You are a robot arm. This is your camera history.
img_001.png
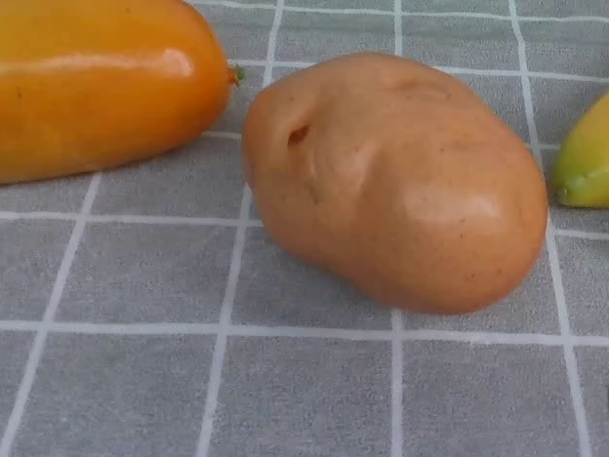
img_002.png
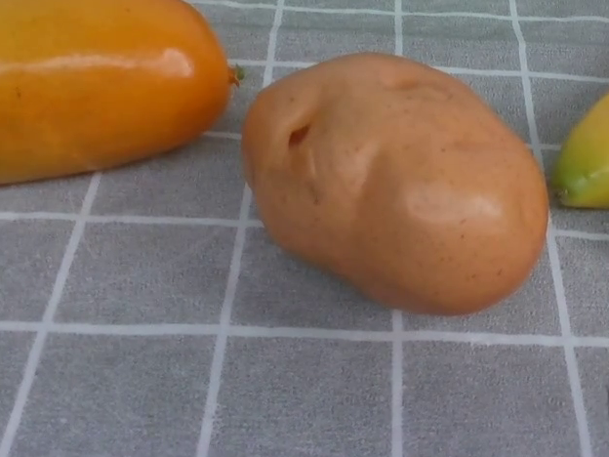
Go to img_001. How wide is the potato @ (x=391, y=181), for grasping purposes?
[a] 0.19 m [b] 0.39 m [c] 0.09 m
c
